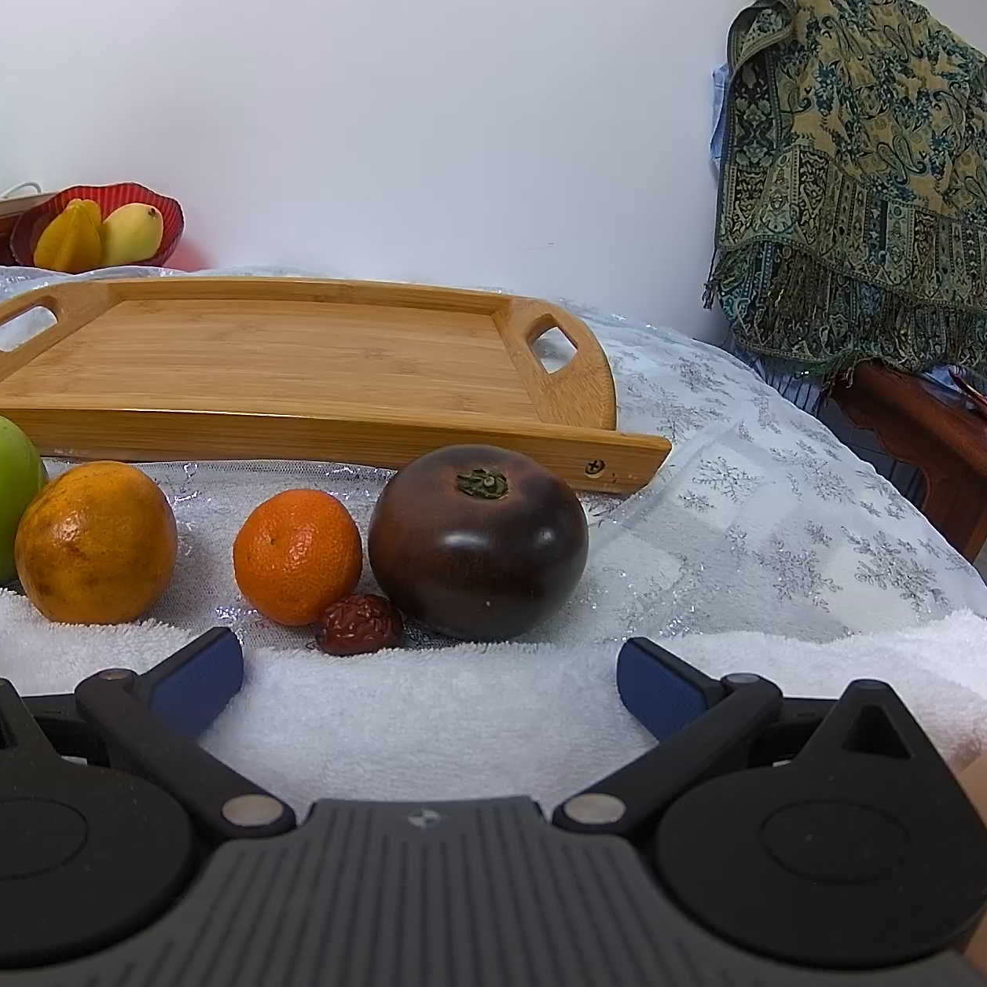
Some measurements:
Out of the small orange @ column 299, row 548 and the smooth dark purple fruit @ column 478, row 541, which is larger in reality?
the smooth dark purple fruit

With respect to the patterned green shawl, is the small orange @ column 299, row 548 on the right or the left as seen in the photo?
left

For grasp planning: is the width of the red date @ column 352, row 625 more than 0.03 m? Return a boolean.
false

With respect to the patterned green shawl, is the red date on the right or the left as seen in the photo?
left

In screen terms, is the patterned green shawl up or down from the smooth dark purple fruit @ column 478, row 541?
up

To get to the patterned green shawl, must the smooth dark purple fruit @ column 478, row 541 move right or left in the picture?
right

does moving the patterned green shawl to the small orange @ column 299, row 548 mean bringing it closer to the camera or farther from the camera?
closer

